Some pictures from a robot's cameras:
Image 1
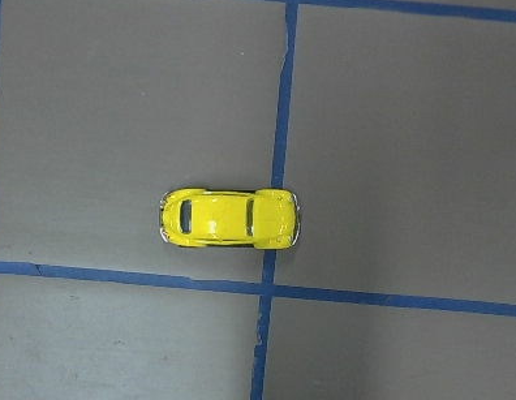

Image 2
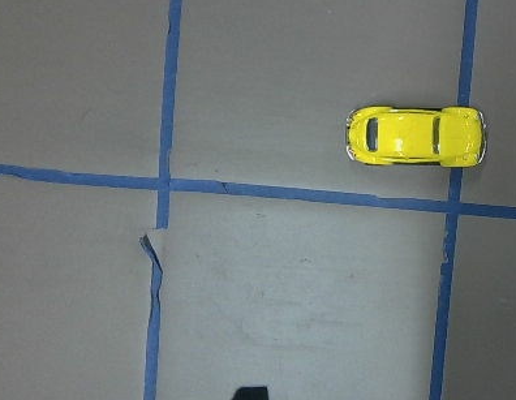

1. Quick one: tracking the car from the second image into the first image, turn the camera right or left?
Left
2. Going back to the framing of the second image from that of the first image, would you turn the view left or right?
Left
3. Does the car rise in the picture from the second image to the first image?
No
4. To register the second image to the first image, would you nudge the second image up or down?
Down
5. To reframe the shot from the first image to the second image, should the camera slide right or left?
Left
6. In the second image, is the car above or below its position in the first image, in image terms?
Above
